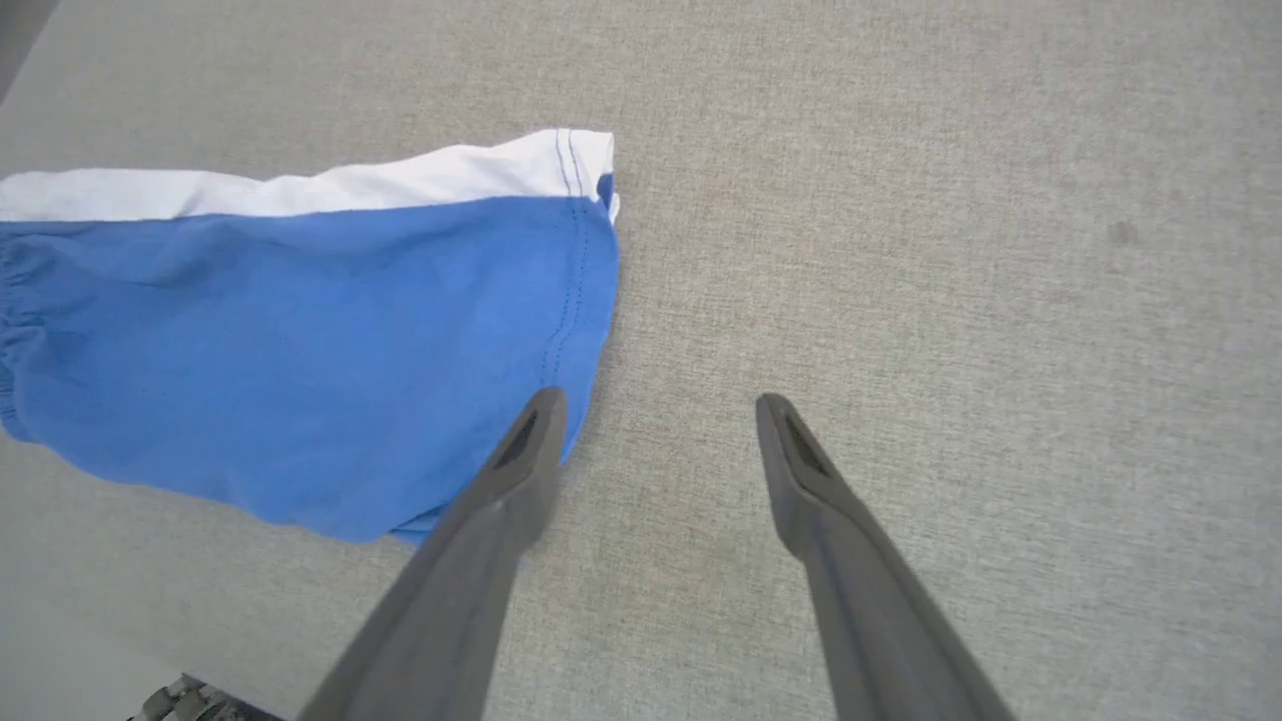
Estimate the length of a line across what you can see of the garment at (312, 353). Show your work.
Actual size ≈ 14.6 cm
Edge pixels: (298, 177), (327, 535)
Size in pixels = √((327 − 298)² + (535 − 177)²) = 359 px
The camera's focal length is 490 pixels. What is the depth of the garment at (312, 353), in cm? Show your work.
Distance from the camera = focal length × actual size / size in pixels = 490 × 14.6 / 359 = 19.9 cm
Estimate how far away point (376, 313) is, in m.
0.199
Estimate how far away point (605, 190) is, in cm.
18.6
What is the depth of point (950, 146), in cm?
17.5
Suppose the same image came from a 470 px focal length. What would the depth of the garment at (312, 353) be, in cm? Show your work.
Distance from the camera = focal length × actual size / size in pixels = 470 × 14.6 / 359 = 19.1 cm
